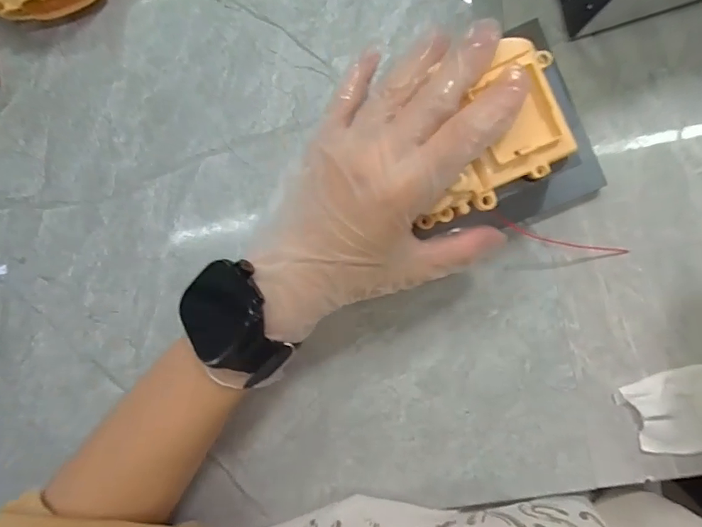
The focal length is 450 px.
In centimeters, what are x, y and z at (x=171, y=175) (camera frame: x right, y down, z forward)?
(-12.2, -5.9, 29.9)

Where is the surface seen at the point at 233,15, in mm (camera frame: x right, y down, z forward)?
(-79, -163, 289)

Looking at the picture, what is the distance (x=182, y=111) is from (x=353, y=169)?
155 mm

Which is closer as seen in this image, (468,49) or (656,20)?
(468,49)

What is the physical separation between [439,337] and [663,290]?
0.138 m

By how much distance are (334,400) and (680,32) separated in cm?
31.0

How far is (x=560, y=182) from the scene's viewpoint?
27.3cm

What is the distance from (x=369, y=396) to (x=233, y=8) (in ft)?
0.891

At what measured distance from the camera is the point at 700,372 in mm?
285

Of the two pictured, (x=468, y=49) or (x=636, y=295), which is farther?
(x=636, y=295)

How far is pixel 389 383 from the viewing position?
11.87 inches

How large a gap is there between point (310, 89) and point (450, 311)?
170 millimetres

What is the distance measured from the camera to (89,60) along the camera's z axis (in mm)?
298

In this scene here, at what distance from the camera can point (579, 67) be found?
0.277 m

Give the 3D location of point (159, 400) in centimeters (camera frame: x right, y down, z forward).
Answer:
(-9.7, 6.9, 22.7)

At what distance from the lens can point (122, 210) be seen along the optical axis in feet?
0.996

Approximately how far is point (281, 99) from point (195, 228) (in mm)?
103

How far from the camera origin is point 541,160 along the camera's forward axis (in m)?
0.225

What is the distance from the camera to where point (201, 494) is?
31.7cm

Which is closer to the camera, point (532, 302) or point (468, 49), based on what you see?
point (468, 49)

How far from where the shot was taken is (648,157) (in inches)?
11.06
